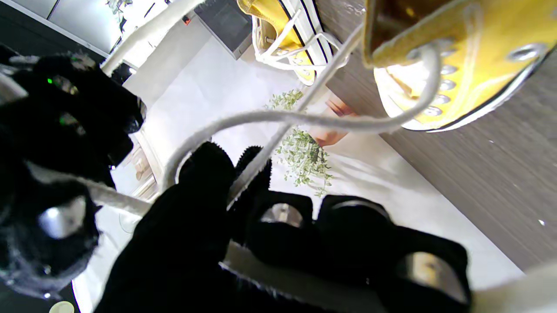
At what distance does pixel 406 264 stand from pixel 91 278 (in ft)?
3.163

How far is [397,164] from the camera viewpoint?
17.71 inches

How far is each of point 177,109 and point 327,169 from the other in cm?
50.1

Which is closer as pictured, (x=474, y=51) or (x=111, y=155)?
(x=474, y=51)

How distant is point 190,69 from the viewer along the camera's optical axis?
73.3 cm

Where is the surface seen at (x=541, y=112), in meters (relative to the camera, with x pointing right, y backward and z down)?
(0.153, -0.130, -0.032)

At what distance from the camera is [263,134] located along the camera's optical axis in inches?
24.19

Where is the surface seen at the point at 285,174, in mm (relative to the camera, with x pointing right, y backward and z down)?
(36, -560, 14)

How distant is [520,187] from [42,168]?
31.9 cm

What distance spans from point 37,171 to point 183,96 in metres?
0.699

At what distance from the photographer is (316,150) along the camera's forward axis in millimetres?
535

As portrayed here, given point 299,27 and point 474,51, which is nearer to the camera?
point 474,51

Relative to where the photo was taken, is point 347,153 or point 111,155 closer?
point 111,155

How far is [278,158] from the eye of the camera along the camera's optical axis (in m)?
0.572

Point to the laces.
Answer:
(278, 118)

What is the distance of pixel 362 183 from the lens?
18.70 inches

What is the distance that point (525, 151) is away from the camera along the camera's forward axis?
0.534 ft

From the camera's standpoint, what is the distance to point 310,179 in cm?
53.1
